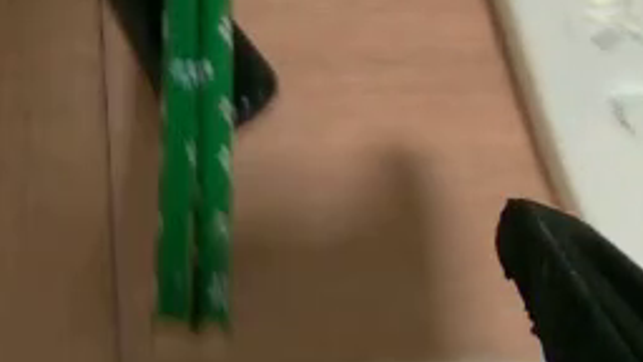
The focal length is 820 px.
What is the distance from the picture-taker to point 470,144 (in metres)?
0.192

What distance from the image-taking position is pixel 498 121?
19.5 cm

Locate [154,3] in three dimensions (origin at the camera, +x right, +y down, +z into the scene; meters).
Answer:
(-0.036, -0.038, 0.177)

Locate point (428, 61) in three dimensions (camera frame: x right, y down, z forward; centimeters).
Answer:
(2.3, -2.7, 19.7)

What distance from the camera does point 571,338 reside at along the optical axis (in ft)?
0.368

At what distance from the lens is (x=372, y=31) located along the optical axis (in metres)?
0.196

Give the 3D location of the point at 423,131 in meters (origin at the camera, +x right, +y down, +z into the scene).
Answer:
(0.021, -0.011, 0.192)

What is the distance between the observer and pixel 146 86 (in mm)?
180

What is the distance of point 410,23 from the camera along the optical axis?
0.652ft

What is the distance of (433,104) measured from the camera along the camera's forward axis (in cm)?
19.4

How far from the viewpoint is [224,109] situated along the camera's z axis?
168 millimetres

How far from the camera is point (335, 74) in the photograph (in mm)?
192
